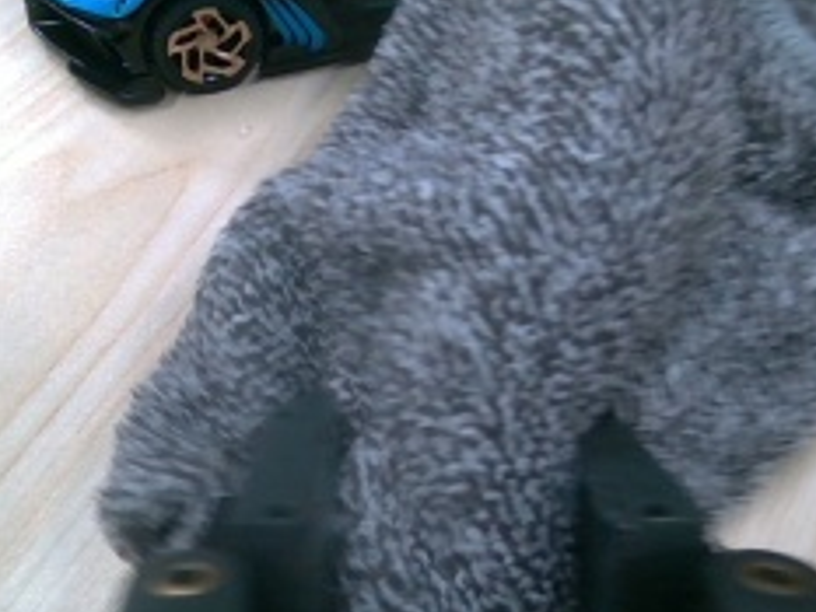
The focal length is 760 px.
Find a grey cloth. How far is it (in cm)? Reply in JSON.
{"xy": [607, 215], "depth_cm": 8.4}
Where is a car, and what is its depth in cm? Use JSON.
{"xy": [148, 43], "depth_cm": 14.3}
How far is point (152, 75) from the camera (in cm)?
14.8
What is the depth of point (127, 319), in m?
0.132
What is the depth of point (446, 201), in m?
0.087
